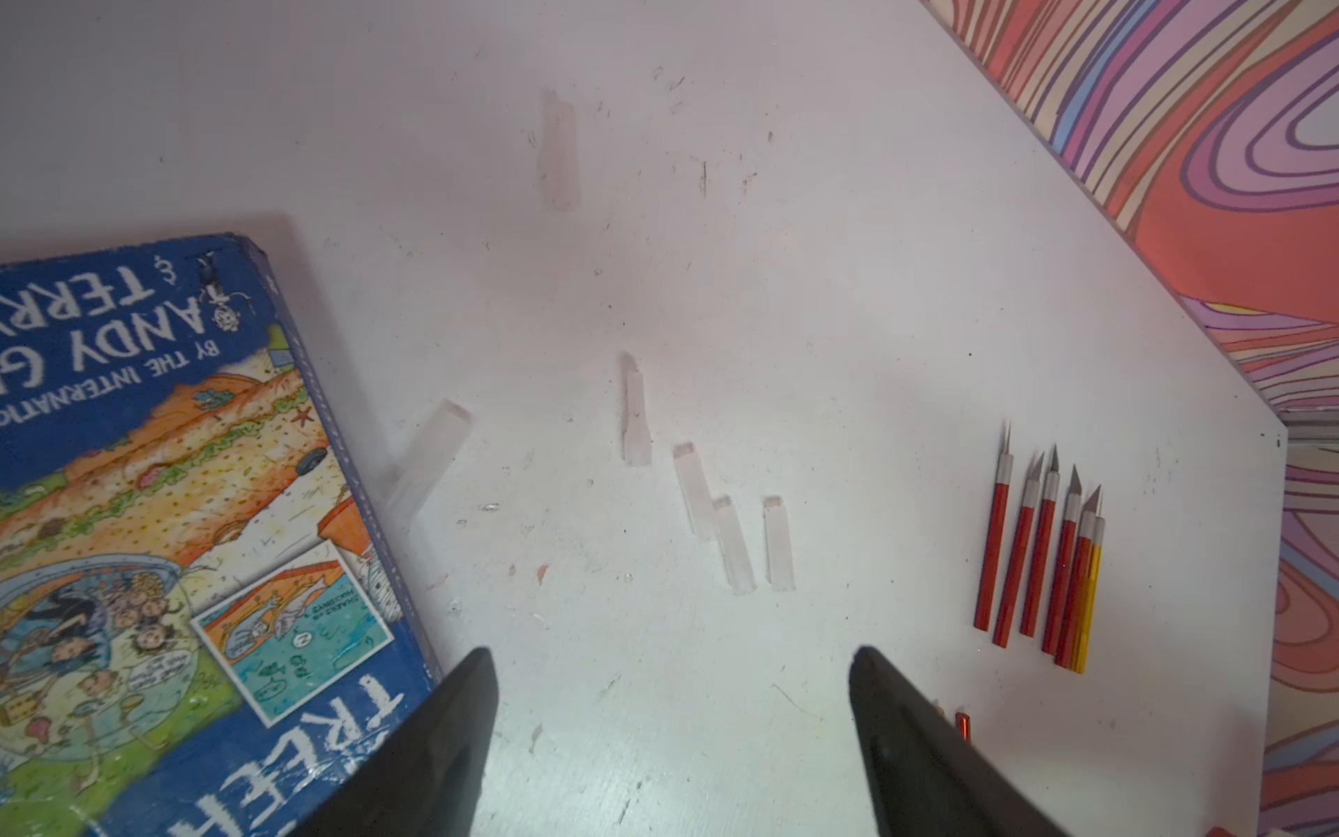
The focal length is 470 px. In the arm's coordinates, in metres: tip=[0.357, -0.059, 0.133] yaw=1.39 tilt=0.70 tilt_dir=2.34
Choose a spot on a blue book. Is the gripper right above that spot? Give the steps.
Blue book: pixel (216, 658)
Going straight down, the gripper lands at: (548, 559)
Gap right in the picture ≈ -0.100 m
Gap up in the picture ≈ -0.013 m
Picture right, in the arm's axes = (cos(yaw), sin(yaw)) = (cos(1.39), sin(1.39)) = (0.180, 0.984)
Picture up, in the arm's axes = (-sin(yaw), cos(yaw)) = (-0.984, 0.180)
Move = gap right × picture right + gap up × picture up = -0.100 × (0.180, 0.984) + (-0.013) × (-0.984, 0.180) = (-0.005, -0.101) m
New position = tip + move = (0.357, -0.059) + (-0.005, -0.101) = (0.352, -0.160) m
Distance to move = √((-0.005)² + (-0.101)²) = 0.101 m
Lined up (within 0.02 m)? 0.101 ≥ 0.02, so no
